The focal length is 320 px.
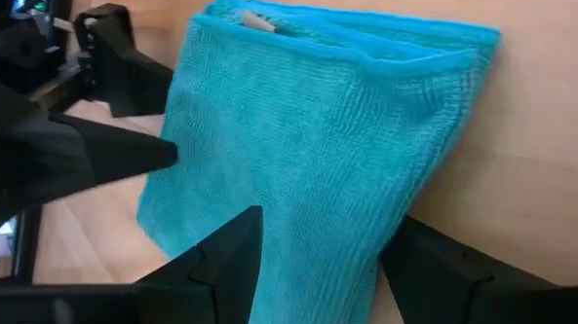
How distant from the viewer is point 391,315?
108 mm

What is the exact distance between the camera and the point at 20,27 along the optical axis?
0.555 feet

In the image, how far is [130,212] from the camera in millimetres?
270

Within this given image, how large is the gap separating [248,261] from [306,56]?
84 millimetres

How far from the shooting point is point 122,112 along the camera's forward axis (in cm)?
22.4

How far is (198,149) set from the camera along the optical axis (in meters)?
0.18

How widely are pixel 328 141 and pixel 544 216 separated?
0.07 metres

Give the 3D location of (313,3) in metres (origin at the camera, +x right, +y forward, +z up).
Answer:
(0.011, 0.141, 0.071)

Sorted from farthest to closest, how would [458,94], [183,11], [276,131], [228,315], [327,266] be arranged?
[183,11], [276,131], [327,266], [458,94], [228,315]

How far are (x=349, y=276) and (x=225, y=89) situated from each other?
10.8cm

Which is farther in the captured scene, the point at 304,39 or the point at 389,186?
the point at 304,39

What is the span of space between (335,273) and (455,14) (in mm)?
95

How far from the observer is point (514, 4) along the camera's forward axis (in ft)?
0.29

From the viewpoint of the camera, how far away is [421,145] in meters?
0.09

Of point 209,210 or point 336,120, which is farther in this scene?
point 209,210

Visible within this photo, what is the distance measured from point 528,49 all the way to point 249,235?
0.09m

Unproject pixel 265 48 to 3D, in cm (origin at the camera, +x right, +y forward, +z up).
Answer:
(-1.1, 14.5, 5.2)

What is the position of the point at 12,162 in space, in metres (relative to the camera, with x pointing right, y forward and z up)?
(-0.116, 0.134, 0.000)

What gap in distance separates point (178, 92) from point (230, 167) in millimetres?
63

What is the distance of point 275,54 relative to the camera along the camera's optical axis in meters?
0.14

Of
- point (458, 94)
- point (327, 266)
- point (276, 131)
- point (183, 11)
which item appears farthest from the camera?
point (183, 11)

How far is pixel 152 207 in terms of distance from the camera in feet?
0.64
